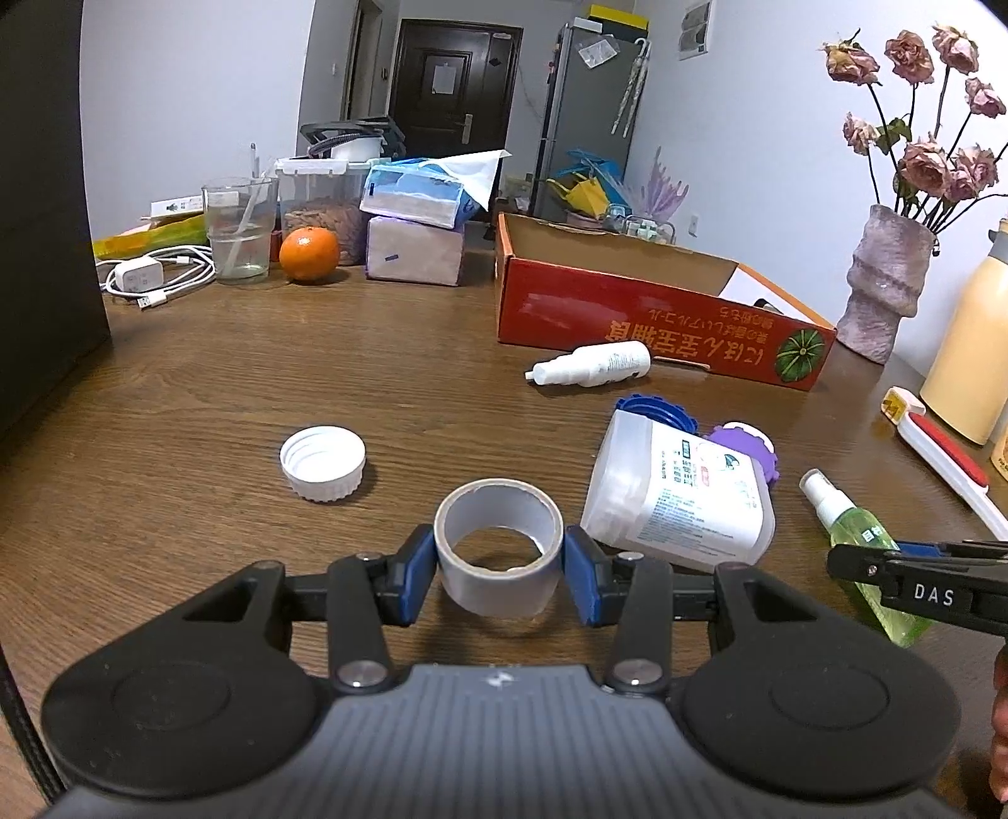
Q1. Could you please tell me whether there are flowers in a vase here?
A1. Yes, there are.

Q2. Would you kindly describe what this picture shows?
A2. A gripper holds a roll of tape above a wooden table scattered with bottles, caps, a red box and other household items, with a vase of pink flowers on the right and a dark door in the background.

Q3. Depth check: which is nearer the camera, the object near (x=592, y=366) or the orange near (x=309, y=253)?
A3. the object near (x=592, y=366)

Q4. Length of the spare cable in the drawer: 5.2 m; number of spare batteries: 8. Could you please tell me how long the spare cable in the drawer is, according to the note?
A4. 5.2 m

Q5. How wide should I open the fingers to get around the object near (x=592, y=366)? No need to be exact.
A5. 3 centimeters

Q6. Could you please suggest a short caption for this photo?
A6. Robot gripper holding a tape roll

